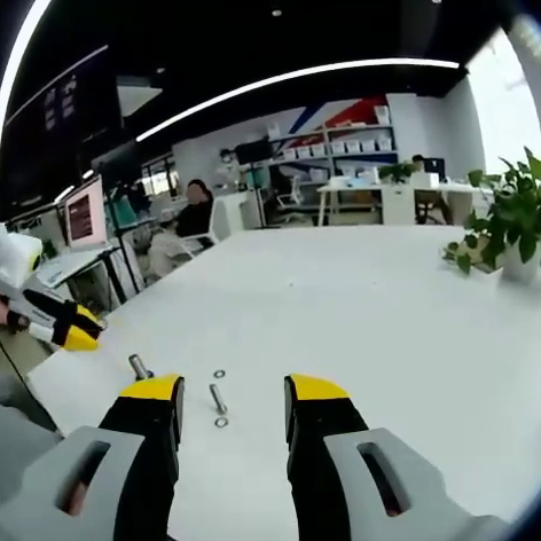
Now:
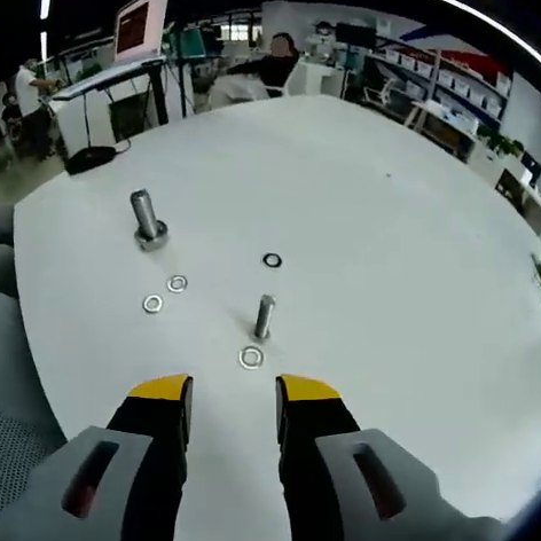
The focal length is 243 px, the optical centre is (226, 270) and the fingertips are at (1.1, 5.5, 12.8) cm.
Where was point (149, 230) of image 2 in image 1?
[143, 376]
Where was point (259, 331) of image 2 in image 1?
[220, 407]
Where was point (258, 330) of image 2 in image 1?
[219, 407]
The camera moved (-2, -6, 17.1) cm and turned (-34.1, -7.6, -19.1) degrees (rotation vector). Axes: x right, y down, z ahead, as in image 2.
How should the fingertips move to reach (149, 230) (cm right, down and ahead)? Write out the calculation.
In image 1: (143, 376)
Lens distortion: too large to triangulate
Depth by eye ≈ 23.6 cm
Right of the camera ≈ -7.8 cm
Down from the camera ≈ -4.0 cm
From the fingertips = (right, down, depth) − fingertips = (-7.8, -4.0, 23.6) − (1.1, 5.5, 12.8) = (-8.9, -9.5, 10.8) cm
Between the fingers? no
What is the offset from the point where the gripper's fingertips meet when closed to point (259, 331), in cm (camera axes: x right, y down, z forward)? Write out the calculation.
In image 1: (220, 407)
Lens distortion: too large to triangulate
Depth by eye ≈ 17.7 cm
Right of the camera ≈ 2.5 cm
Down from the camera ≈ 4.6 cm
From the fingertips = (right, down, depth) − fingertips = (2.5, 4.6, 17.7) − (1.1, 5.5, 12.8) = (1.4, -0.9, 4.9) cm
Between the fingers? no
